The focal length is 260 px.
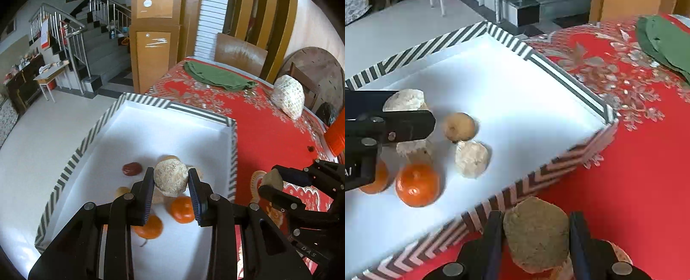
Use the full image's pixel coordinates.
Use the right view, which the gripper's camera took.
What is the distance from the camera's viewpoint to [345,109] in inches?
5.74

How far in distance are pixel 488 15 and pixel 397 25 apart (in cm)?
86.8

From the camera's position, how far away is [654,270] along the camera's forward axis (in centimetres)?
15.9

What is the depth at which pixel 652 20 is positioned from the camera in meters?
0.38

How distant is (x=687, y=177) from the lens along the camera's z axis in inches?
8.22

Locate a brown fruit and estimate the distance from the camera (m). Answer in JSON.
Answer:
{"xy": [535, 240], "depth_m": 0.106}

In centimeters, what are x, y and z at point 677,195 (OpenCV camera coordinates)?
(14.1, 4.8, 19.8)

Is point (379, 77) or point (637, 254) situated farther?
point (379, 77)

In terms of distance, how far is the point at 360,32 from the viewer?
2.16 meters

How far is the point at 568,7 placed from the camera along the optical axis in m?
2.11

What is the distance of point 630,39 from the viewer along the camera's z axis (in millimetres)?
368

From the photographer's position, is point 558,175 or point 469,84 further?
point 469,84

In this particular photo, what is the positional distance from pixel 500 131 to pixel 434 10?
2568mm

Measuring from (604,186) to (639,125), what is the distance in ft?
0.29

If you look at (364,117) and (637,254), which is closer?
(364,117)

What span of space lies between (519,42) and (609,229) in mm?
216

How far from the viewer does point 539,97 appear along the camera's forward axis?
0.886 feet

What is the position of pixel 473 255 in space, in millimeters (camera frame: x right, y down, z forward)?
(-16, 41, 86)
